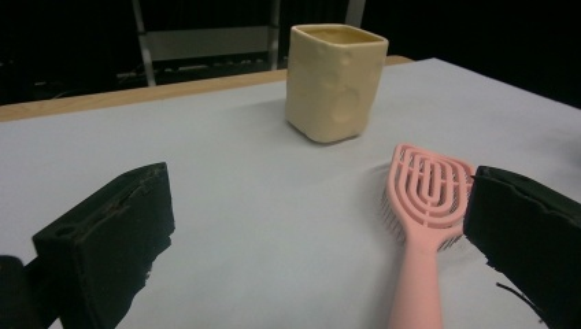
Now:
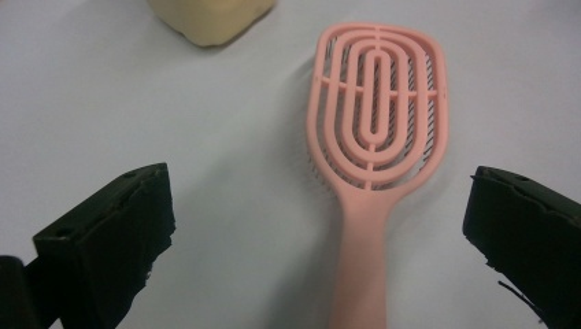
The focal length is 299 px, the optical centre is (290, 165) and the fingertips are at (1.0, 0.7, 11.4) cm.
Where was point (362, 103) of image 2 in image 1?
[422, 181]
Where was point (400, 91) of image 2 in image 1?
[448, 181]
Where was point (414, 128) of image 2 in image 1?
[457, 201]
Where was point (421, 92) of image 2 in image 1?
[461, 184]
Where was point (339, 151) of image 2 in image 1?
[408, 200]
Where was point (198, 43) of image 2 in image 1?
[312, 138]
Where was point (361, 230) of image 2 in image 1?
[420, 246]
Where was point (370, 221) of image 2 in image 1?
[427, 245]
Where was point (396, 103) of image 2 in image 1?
[445, 186]
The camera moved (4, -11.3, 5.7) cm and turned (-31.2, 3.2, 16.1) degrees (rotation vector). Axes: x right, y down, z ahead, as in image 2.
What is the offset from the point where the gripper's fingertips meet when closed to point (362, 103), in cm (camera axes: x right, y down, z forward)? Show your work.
In image 1: (422, 181)
Lens distortion: small
Corrected for the turn = (422, 181) rotated by (31.2, -3.2, -16.1) degrees = (396, -34)
Shift in y = -34 - 103 = -137 px
Pixels from centre = -34 - 165 = -199 px
Depth = (focal length * move down - pixels from centre * move ahead) / shift = (299 * (-11.3) - (-199) * 5.7) / (-137) = (-3378.7 - (-1134.3)) / (-137) = -2244.4 / (-137) = 16.4 cm
Right of the camera = (x - centre x) * depth / focal length = (362 - 290) * 16.4 / 299 = 3.9 cm
Down from the camera = (y - centre y) * depth / focal length = (103 - 165) * 16.4 / 299 = -3.4 cm
From the fingertips = (right, down, depth) - fingertips = (3.9, -3.4, 16.4) - (1.0, 0.7, 11.4) = (2.9, -4.1, 5.0) cm
If I closed now, would that point be between the fingertips? no
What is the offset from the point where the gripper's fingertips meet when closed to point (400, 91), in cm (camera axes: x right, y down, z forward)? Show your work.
In image 1: (448, 181)
Lens distortion: small
Corrected for the turn = (448, 181) rotated by (31.2, -3.2, -16.1) degrees = (425, -43)
Shift in y = -43 - 91 = -134 px
Pixels from centre = -43 - 165 = -208 px
Depth = (focal length * move down - pixels from centre * move ahead) / shift = (299 * (-11.3) - (-208) * 5.7) / (-134) = (-3378.7 - (-1185.6)) / (-134) = -2193.1 / (-134) = 16.4 cm
Right of the camera = (x - centre x) * depth / focal length = (400 - 290) * 16.4 / 299 = 6.0 cm
Down from the camera = (y - centre y) * depth / focal length = (91 - 165) * 16.4 / 299 = -4.1 cm
From the fingertips = (right, down, depth) - fingertips = (6.0, -4.1, 16.4) - (1.0, 0.7, 11.4) = (5.0, -4.8, 5.0) cm
If I closed now, would that point be between the fingertips? no
